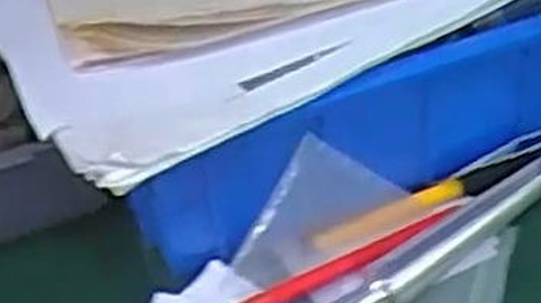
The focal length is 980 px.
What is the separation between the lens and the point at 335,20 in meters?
0.449

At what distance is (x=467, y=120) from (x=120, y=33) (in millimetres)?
170

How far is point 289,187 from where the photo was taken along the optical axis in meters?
0.436

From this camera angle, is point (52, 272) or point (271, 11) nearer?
point (271, 11)

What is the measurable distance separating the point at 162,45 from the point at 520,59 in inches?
6.62

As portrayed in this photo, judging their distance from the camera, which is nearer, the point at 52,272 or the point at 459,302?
the point at 459,302

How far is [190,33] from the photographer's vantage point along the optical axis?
0.454 m

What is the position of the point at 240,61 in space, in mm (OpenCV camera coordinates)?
(-14, -41, 459)

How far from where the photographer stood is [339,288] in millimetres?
441

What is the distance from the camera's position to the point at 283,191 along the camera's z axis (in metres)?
0.436

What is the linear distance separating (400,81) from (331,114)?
34 mm

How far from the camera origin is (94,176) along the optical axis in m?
0.395

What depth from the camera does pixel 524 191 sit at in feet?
1.525

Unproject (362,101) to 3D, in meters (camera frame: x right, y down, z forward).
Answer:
(0.041, -0.022, 0.438)

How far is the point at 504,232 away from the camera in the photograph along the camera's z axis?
0.461m

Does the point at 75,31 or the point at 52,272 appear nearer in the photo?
the point at 75,31

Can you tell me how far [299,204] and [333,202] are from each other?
0.019 metres

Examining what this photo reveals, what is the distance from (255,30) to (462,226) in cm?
13.2

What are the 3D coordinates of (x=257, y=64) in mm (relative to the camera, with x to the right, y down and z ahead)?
(-5, -39, 442)

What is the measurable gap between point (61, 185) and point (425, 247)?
6.77 inches

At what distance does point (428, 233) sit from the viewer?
0.444 m
